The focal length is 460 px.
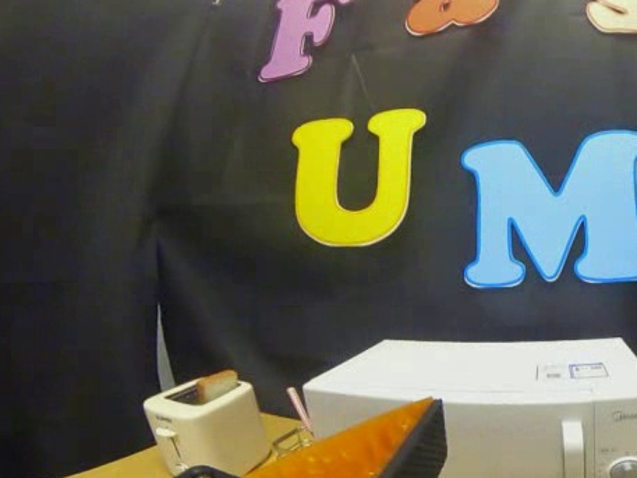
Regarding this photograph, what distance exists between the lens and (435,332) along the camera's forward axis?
0.82 meters

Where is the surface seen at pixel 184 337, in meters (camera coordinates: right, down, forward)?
(-0.385, 0.282, 1.165)

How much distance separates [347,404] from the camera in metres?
0.48

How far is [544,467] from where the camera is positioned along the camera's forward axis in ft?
1.21

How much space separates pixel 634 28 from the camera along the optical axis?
654 mm

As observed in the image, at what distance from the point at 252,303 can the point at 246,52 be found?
0.76 metres

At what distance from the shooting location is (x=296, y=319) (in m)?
0.99

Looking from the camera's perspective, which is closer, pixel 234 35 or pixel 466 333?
pixel 466 333

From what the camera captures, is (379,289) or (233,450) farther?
(379,289)

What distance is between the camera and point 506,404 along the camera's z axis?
15.04 inches

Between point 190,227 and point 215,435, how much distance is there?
0.66 meters

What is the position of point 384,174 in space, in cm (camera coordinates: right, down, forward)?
(12.9, -14.6, 90.9)

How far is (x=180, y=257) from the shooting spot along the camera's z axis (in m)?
1.18

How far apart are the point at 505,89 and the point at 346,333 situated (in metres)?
0.64

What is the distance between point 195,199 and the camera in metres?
1.18

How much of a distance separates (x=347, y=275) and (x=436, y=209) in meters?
0.24

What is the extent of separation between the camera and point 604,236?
2.137ft

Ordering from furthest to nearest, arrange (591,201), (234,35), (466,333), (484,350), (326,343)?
(234,35), (326,343), (466,333), (591,201), (484,350)

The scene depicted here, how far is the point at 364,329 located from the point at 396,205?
0.939 feet

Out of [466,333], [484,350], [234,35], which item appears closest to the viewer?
[484,350]

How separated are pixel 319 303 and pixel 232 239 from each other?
29.4 cm

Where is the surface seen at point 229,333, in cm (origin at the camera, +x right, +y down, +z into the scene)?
(-23.6, 24.9, 108.7)

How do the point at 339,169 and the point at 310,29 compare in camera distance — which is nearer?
the point at 339,169
